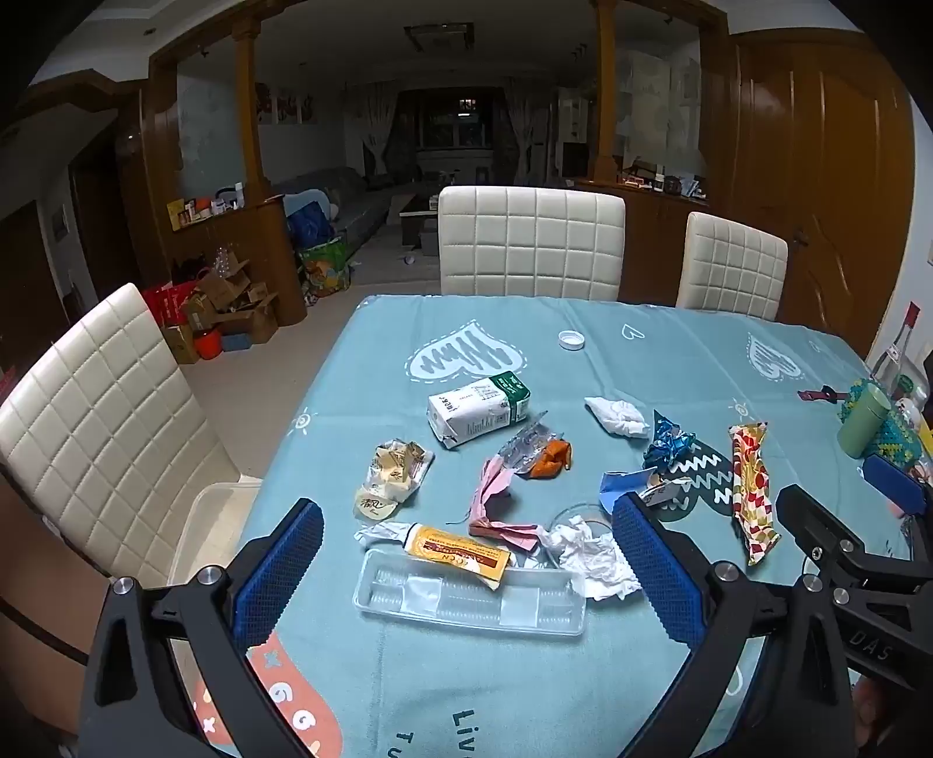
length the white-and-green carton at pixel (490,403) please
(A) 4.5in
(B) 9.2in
A
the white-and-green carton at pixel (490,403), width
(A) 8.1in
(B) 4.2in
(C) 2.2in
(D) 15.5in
C
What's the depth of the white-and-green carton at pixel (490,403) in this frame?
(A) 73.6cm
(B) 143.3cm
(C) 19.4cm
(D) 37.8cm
D
